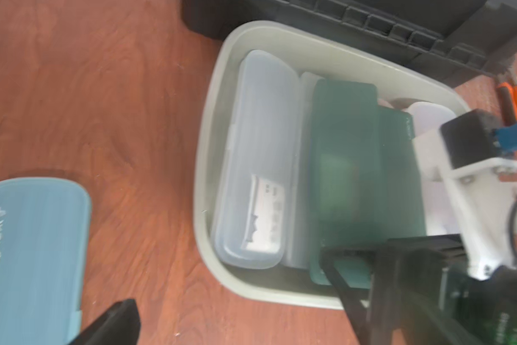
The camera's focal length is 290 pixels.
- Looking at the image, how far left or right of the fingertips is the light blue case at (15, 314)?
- Just about 18.4 centimetres to the left.
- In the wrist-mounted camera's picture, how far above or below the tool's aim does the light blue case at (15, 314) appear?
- Shift 10.3 centimetres down to line up.
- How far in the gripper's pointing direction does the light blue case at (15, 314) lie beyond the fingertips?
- Roughly 6.8 centimetres ahead of the tips.
